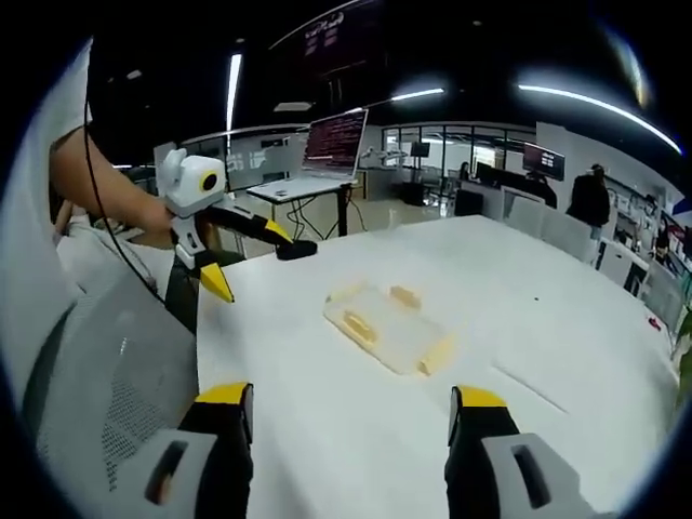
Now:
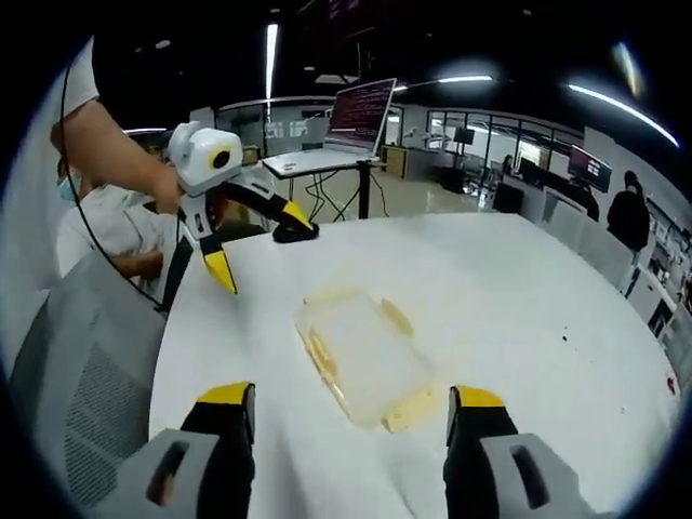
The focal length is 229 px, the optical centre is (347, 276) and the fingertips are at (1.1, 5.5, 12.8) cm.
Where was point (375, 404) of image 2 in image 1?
[409, 359]
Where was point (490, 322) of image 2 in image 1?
[477, 296]
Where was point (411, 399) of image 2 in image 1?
[433, 352]
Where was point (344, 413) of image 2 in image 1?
[387, 368]
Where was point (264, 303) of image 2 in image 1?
[287, 307]
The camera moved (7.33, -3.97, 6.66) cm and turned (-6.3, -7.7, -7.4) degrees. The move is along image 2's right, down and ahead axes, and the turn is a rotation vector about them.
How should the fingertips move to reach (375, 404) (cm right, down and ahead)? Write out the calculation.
In image 1: (409, 359)
Lens distortion: too large to triangulate
Depth by eye ~ 19.7 cm
Right of the camera ~ 2.8 cm
Down from the camera ~ 12.5 cm
Offset = (right, down, depth) - fingertips = (2.8, 12.5, 19.7) - (1.1, 5.5, 12.8) = (1.7, 7.0, 6.9) cm
If I closed now, would that point be between the fingertips? no
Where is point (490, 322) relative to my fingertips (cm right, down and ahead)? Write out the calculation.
In image 1: (477, 296)
Lens distortion: too large to triangulate
Depth by eye ~ 28.5 cm
Right of the camera ~ 21.2 cm
Down from the camera ~ 6.8 cm
Offset = (right, down, depth) - fingertips = (21.2, 6.8, 28.5) - (1.1, 5.5, 12.8) = (20.1, 1.3, 15.7) cm
If I closed now, would that point be between the fingertips? no
